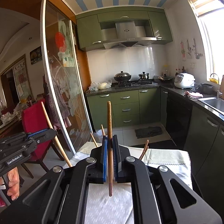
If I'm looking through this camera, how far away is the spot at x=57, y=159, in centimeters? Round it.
141
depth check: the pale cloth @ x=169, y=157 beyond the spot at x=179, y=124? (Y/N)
N
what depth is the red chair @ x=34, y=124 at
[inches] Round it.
35
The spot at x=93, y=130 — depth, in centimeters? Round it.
199
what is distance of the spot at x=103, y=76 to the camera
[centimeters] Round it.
213
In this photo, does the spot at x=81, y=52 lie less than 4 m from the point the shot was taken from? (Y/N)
Y
